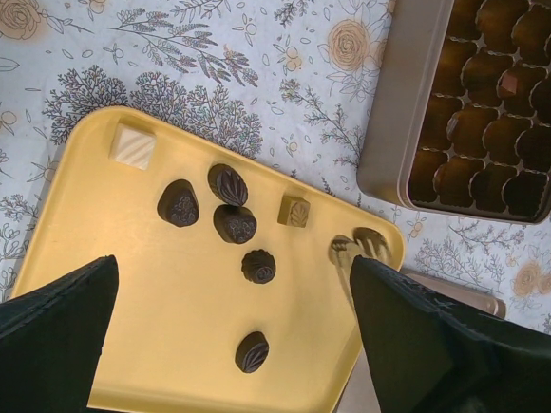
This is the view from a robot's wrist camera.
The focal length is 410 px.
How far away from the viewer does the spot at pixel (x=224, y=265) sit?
330 mm
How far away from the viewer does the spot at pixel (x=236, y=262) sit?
334 mm
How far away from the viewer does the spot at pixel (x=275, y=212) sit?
340 mm
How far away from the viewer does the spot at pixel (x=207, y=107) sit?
299 mm
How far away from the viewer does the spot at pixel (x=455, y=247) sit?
444 mm
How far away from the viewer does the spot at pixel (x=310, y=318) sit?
380 mm
